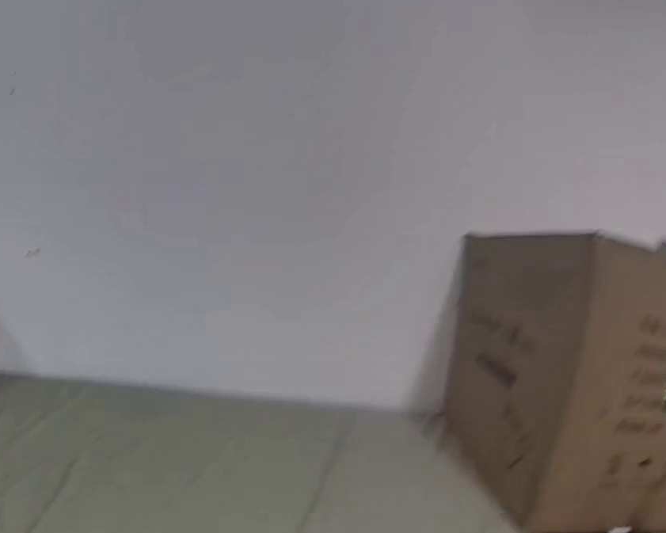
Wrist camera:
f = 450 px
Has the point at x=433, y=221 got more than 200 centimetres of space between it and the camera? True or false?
False.

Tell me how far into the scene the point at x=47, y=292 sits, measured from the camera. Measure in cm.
115.6 centimetres.

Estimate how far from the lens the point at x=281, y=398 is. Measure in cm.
122.6 centimetres.

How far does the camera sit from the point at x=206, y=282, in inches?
47.4 inches.

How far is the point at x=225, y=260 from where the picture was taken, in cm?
120.6 centimetres.

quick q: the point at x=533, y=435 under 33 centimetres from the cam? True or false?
False.

